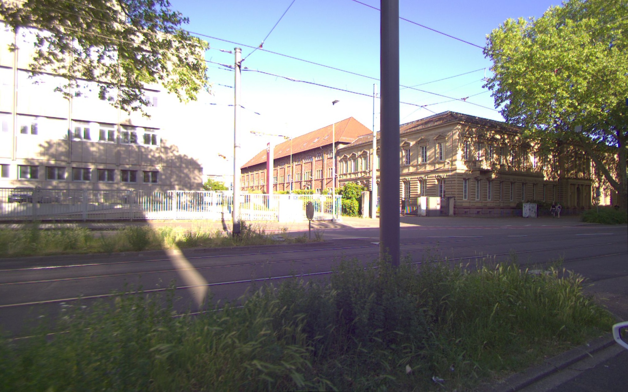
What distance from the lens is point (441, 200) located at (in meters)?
37.2

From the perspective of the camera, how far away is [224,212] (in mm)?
22611

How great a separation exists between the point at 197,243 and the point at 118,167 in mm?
35883

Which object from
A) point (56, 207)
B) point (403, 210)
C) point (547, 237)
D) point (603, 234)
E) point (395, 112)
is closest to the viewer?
point (395, 112)

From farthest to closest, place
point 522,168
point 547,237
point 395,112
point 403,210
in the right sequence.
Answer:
point 522,168, point 403,210, point 547,237, point 395,112

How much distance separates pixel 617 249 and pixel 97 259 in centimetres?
1567

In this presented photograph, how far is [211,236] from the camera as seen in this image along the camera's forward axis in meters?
10.5

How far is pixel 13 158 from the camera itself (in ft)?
112

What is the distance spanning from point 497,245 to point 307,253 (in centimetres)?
710

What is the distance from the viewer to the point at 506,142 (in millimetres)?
40806

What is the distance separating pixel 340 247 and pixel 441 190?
30424 mm

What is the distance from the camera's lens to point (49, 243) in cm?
817

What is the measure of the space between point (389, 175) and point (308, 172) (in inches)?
2467

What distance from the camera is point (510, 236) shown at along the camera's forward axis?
1436 cm

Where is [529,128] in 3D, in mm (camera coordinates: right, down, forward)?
(19509, -6179, 29508)

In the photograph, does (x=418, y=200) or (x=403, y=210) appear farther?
(x=403, y=210)

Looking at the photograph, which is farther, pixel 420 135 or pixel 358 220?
pixel 420 135

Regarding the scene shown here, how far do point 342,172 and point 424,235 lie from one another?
136 ft

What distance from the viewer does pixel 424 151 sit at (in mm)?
39132

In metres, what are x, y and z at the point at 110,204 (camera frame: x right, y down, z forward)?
(-15.84, 0.45, 24.80)

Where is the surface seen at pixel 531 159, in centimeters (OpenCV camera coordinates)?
(2928, -510, 4393)

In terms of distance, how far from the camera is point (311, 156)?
65.5 m

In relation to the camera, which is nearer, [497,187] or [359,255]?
[359,255]
